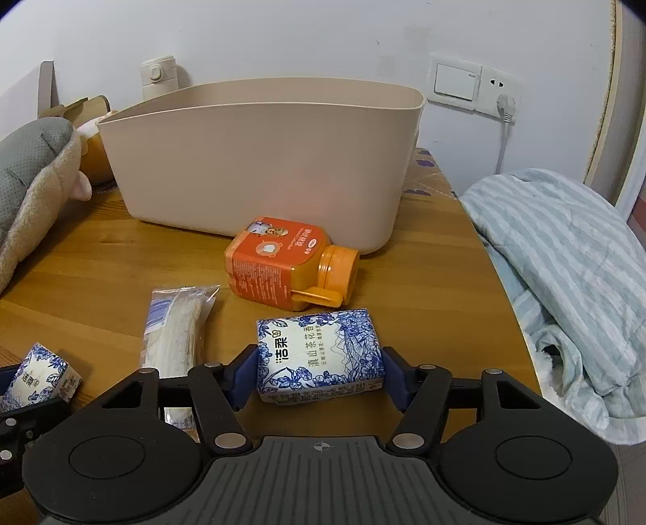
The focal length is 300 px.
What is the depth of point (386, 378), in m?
0.12
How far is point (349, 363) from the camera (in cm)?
12.8
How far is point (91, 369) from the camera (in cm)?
15.3
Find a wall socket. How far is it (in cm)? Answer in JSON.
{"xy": [494, 82], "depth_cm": 36.0}
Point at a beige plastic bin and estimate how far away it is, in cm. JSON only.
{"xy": [214, 157], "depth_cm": 18.5}
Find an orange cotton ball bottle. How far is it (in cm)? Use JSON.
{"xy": [281, 263], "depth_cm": 17.1}
